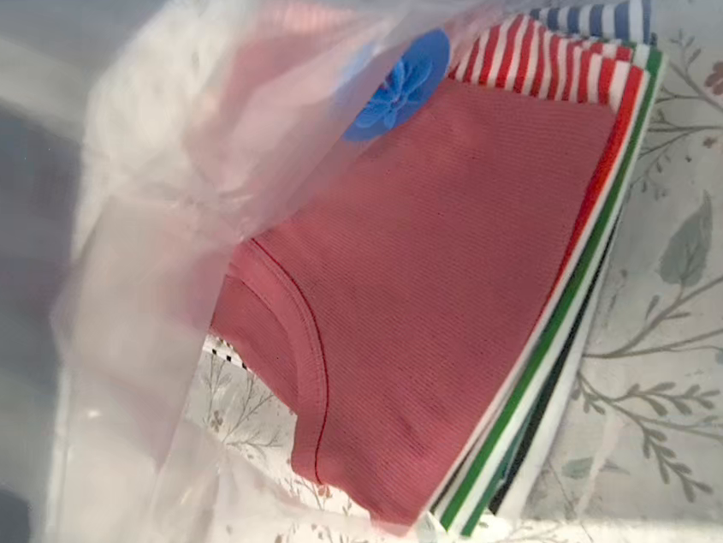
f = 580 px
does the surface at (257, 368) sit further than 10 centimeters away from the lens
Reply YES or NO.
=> YES
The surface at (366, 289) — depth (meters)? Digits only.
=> 0.277
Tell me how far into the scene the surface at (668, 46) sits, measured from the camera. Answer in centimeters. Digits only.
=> 24.6
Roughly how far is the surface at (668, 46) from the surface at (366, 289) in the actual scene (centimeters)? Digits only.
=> 15.3
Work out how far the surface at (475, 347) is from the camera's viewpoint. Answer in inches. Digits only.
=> 9.3
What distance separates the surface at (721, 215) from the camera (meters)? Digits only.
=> 0.221
